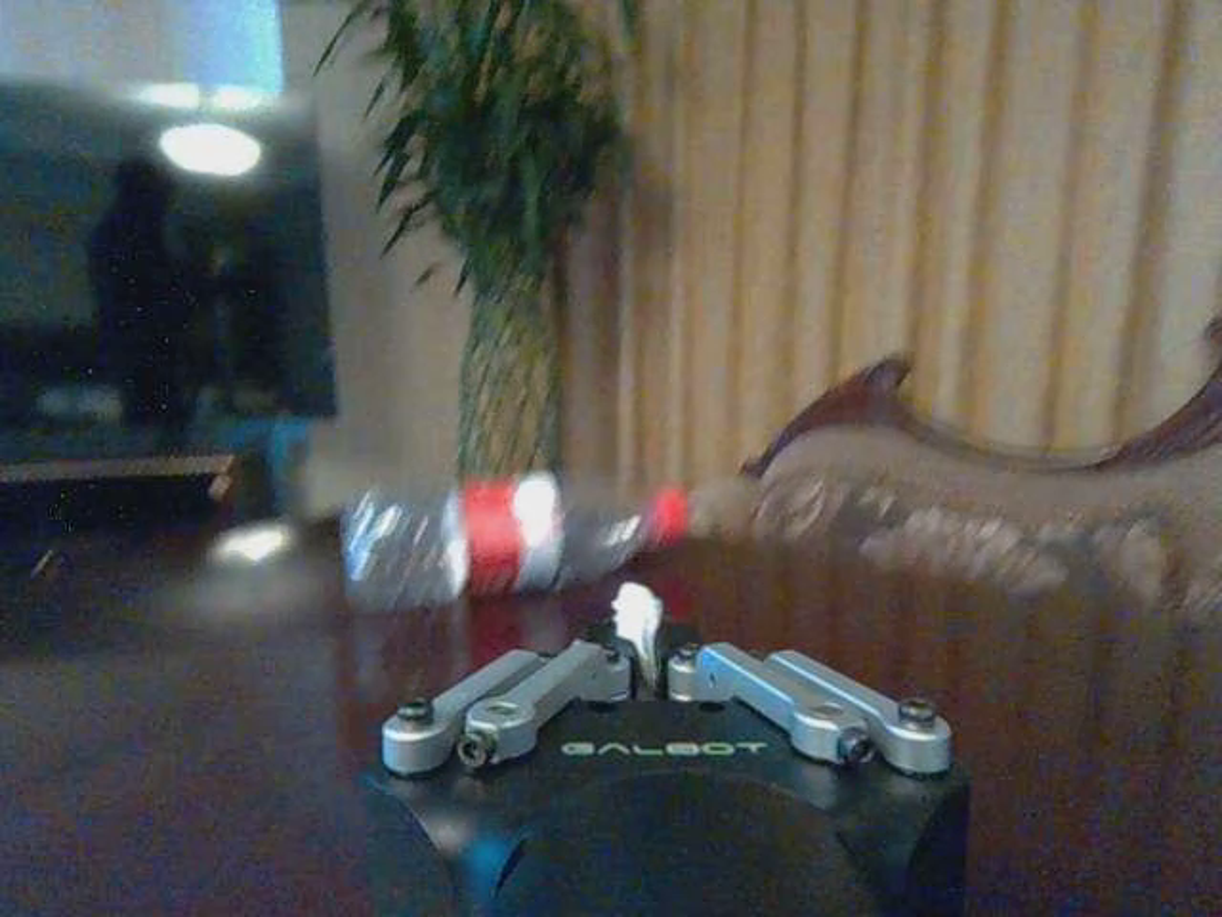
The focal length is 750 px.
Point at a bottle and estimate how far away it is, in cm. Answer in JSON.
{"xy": [524, 533], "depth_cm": 42.8}
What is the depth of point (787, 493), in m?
1.492
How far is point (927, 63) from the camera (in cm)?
193.8
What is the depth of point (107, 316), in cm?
203.2
